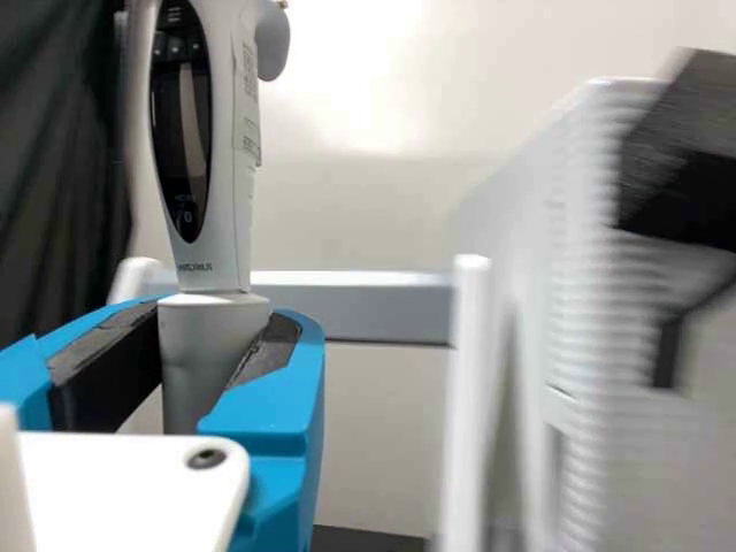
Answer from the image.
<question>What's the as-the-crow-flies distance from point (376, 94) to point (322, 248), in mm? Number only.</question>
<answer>349</answer>
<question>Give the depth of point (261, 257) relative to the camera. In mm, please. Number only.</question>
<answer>1127</answer>
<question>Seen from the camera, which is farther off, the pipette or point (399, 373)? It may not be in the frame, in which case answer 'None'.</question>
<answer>point (399, 373)</answer>
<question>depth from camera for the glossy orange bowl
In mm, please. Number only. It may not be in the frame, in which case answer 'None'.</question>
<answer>None</answer>
